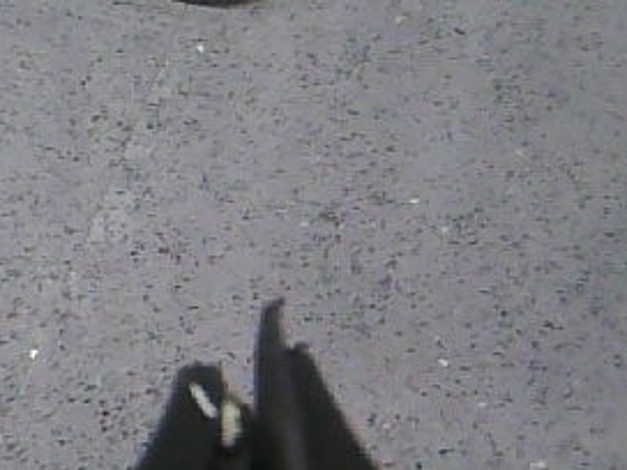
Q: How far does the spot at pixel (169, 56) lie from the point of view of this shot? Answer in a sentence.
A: I'd say 47.7 centimetres.
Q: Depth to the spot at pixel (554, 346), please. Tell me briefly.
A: Depth: 39.5 centimetres.
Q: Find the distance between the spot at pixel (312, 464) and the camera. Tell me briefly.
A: Roughly 9.2 centimetres.
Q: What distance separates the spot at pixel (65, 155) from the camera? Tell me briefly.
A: Looks like 43.0 centimetres.
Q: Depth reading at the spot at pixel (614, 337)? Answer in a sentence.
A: I'd estimate 40.1 centimetres.
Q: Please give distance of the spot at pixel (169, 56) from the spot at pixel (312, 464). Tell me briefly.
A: About 40.0 centimetres.
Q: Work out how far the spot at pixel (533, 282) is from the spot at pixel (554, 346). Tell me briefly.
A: About 2.7 centimetres.
